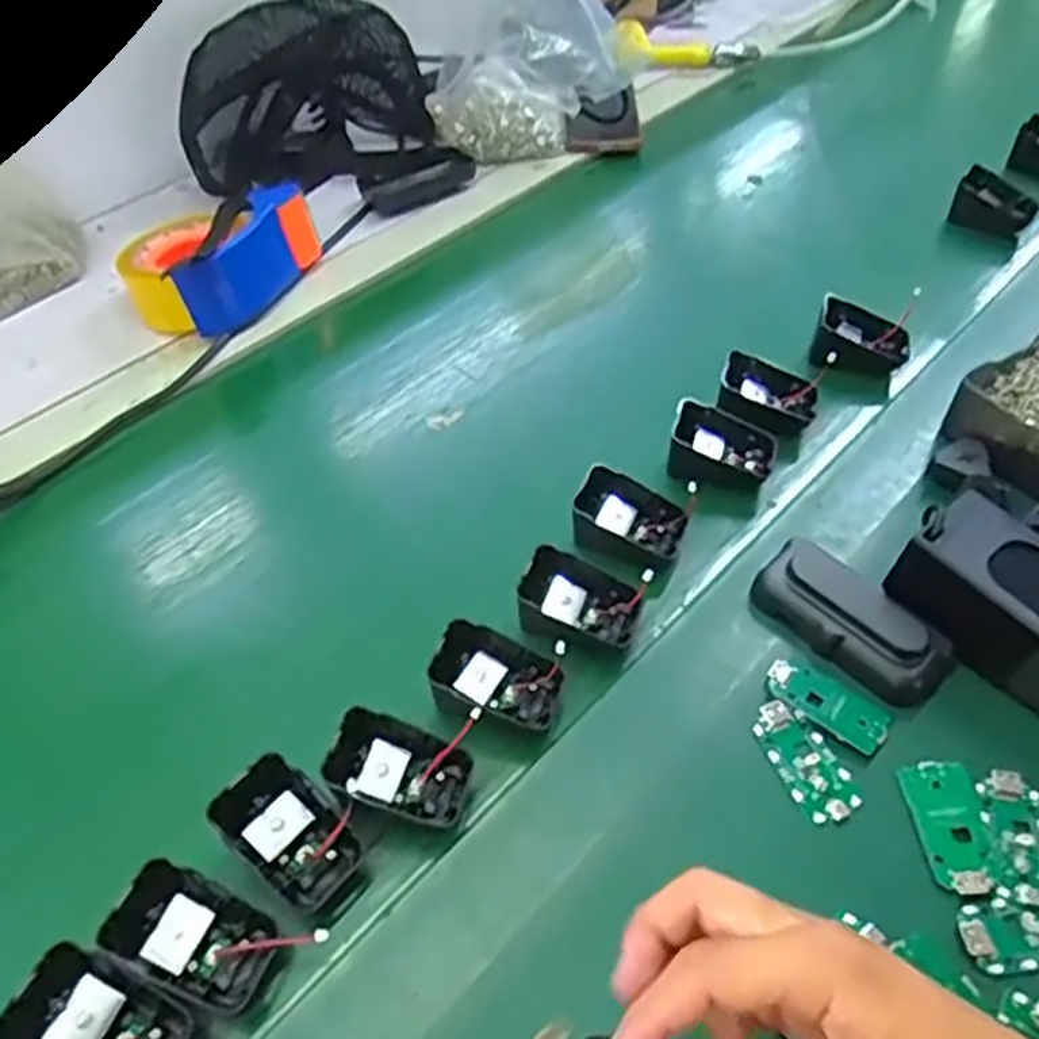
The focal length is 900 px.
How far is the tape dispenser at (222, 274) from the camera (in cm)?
73.6
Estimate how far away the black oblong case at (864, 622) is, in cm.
50.0
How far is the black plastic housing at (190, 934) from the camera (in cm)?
39.6
